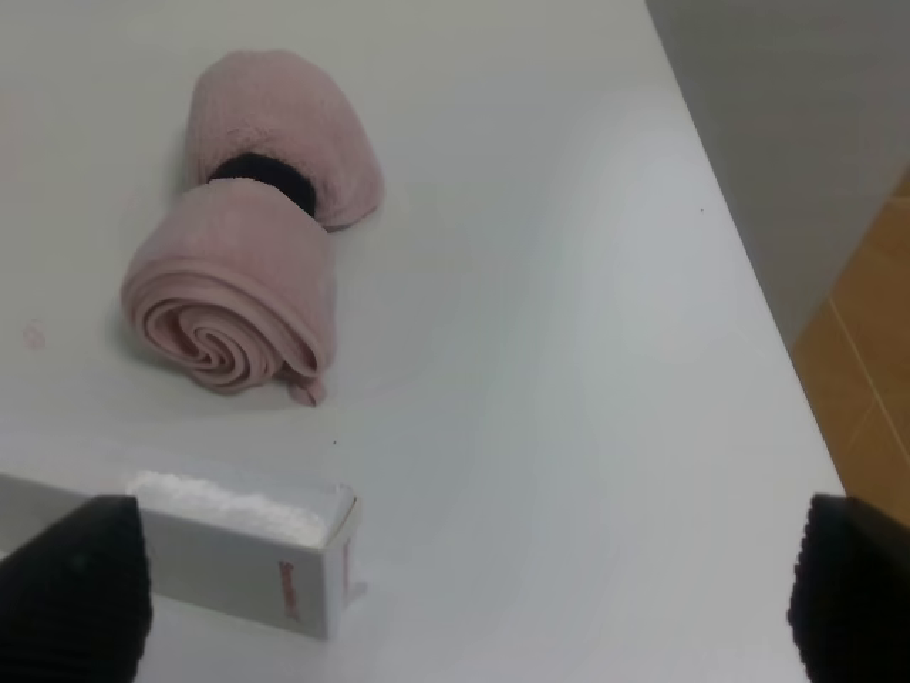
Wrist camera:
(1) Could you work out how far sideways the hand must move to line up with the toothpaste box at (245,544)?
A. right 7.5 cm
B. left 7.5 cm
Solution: B
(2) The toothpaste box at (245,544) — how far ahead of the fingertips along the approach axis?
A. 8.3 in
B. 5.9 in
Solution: B
